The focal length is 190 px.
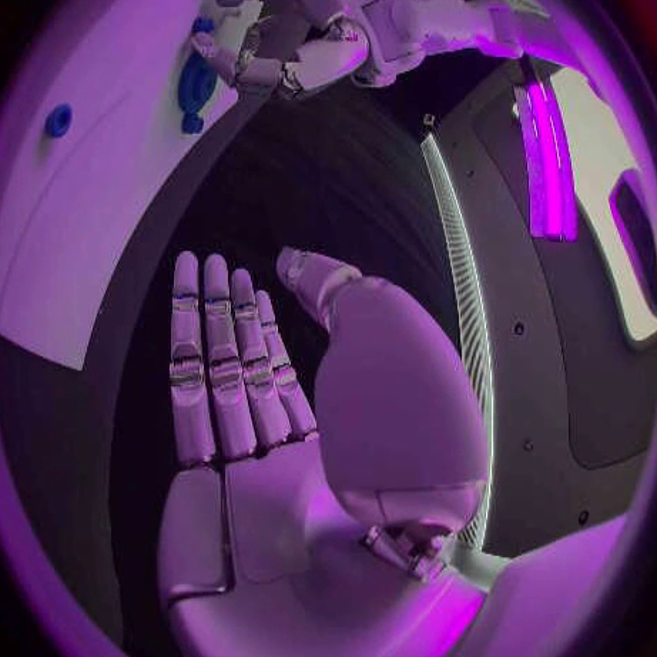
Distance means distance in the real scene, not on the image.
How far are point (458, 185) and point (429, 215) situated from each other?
544 mm

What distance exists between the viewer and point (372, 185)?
113.7 centimetres

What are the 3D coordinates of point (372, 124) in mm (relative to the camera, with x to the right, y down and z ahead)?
(421, -1514, 1380)

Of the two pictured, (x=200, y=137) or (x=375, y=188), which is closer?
(x=200, y=137)

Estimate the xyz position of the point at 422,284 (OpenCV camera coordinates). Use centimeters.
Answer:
(65.3, -24.4, 123.4)

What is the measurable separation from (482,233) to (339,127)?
1380 millimetres

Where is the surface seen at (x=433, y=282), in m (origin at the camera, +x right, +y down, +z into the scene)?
(0.803, -0.276, 1.326)

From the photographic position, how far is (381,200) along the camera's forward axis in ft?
3.789

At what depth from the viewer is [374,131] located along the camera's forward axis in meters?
1.353

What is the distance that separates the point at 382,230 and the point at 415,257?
32.6 centimetres

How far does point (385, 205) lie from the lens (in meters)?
1.165

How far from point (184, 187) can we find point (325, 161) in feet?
3.175

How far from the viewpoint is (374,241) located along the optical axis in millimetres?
1035

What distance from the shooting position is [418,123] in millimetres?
1852

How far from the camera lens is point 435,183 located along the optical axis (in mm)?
1799

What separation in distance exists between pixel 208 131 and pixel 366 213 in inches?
38.90

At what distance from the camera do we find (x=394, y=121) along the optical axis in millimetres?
1699

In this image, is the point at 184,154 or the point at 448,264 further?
the point at 448,264

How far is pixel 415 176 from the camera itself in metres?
1.584

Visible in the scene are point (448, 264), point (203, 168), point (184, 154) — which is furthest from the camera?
point (448, 264)

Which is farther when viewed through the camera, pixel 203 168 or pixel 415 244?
pixel 415 244

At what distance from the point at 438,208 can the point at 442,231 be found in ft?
0.874

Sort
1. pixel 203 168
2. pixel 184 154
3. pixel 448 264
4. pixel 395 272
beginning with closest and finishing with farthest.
pixel 184 154 → pixel 203 168 → pixel 395 272 → pixel 448 264
